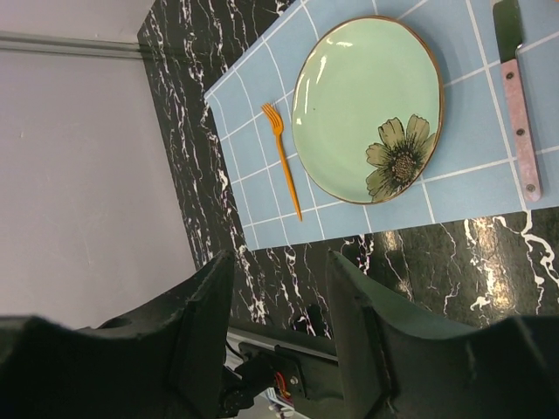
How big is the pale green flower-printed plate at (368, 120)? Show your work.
Real span ≈ 19.2 cm
Edges: (360, 203), (375, 17)
Span in the image = √((375 - 360)² + (203 - 17)²) = 187 px
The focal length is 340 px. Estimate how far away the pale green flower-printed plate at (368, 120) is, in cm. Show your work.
Depth = focal length · real span / span in the image = 340 · 19.2 / 187 = 34.9 cm
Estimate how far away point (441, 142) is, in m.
0.332
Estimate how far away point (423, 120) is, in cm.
32.9
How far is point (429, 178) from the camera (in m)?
0.349
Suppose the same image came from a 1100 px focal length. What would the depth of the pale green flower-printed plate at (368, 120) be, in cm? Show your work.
Depth = focal length · real span / span in the image = 1100 · 19.2 / 187 = 112.9 cm
